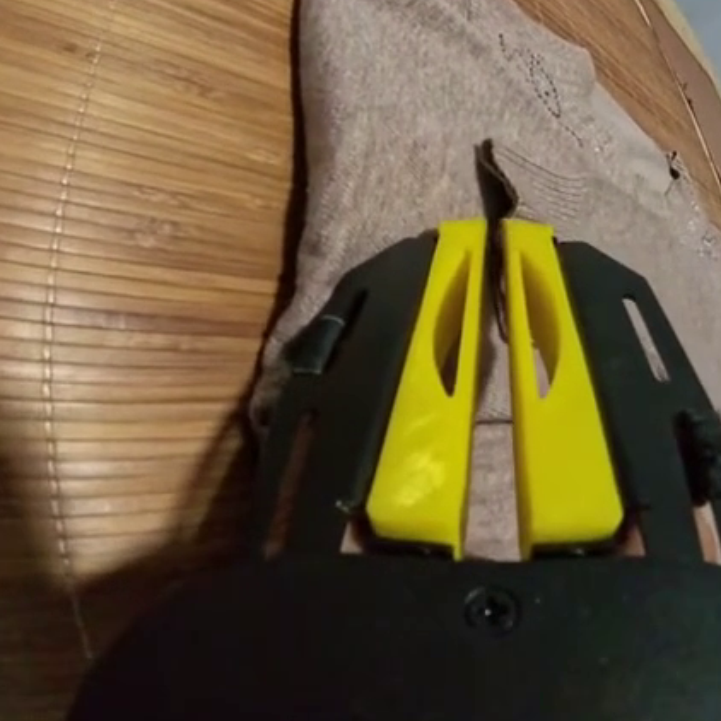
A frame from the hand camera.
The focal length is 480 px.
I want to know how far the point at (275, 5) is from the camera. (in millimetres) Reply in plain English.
The point at (275, 5) lies at roughly 165 millimetres from the camera.
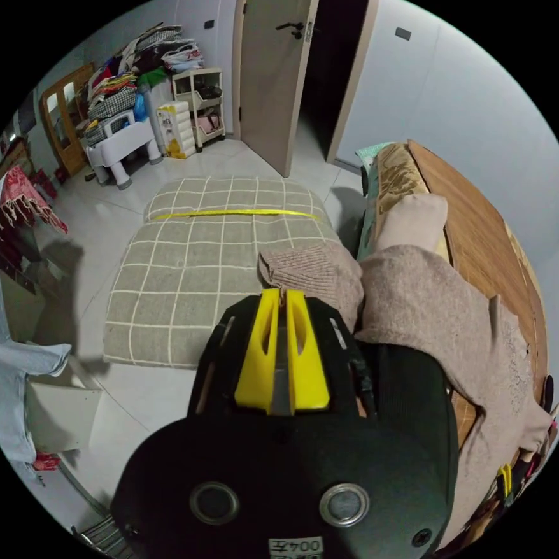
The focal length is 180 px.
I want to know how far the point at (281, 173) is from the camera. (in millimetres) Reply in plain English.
The point at (281, 173) lies at roughly 1487 millimetres from the camera.
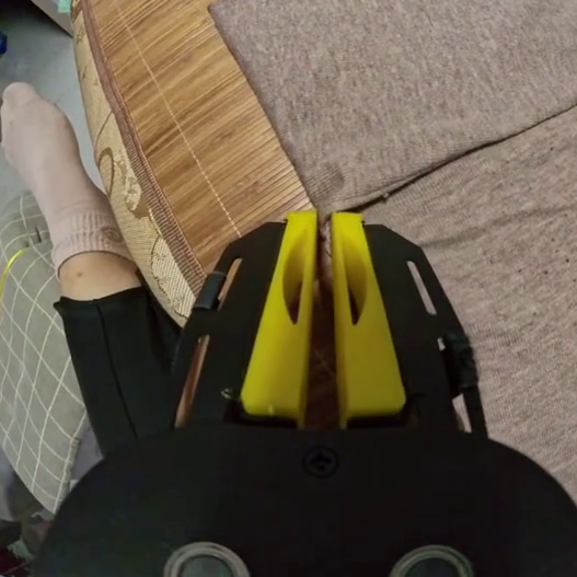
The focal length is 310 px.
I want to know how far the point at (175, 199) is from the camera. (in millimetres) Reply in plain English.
The point at (175, 199) lies at roughly 242 millimetres from the camera.
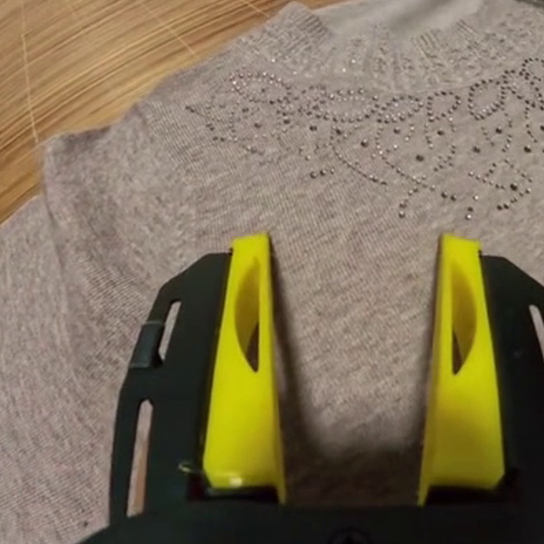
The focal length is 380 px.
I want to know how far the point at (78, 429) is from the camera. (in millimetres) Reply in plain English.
The point at (78, 429) lies at roughly 200 millimetres from the camera.
